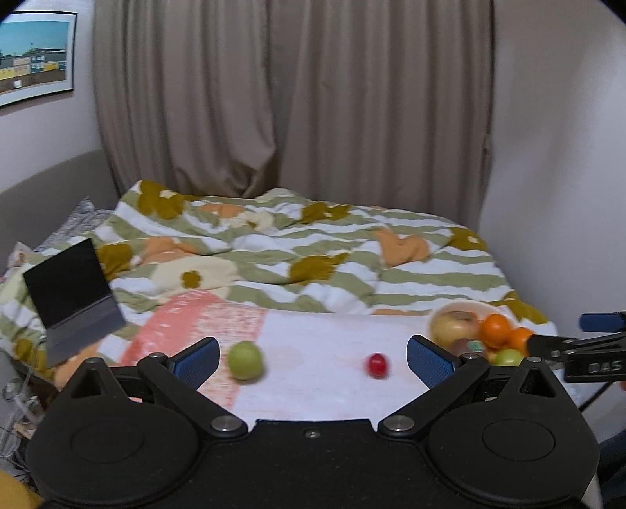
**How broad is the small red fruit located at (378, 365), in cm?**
3.3 centimeters.

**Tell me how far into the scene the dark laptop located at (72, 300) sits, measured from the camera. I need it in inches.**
27.5 inches.

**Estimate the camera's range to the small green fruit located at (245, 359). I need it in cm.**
35.4 centimeters.

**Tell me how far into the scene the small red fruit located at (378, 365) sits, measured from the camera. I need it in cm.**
37.2 centimeters.

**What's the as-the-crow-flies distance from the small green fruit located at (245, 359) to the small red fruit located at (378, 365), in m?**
0.174 meters.

